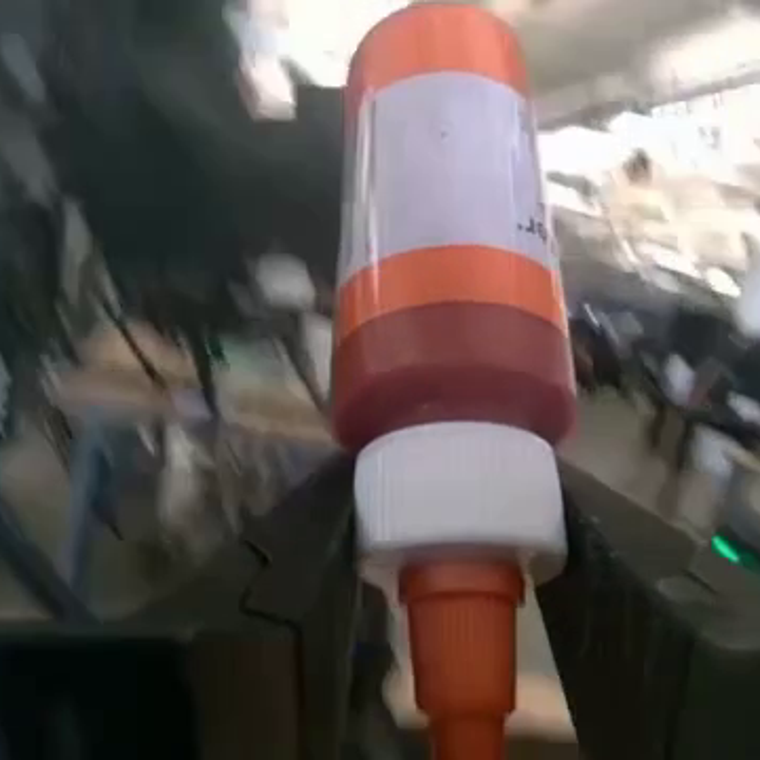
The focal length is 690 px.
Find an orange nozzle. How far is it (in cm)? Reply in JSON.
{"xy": [461, 592], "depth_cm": 8.2}
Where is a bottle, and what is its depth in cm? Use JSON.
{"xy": [450, 357], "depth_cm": 8.7}
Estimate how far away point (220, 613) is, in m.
0.061
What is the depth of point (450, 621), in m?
0.081
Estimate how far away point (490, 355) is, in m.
0.087
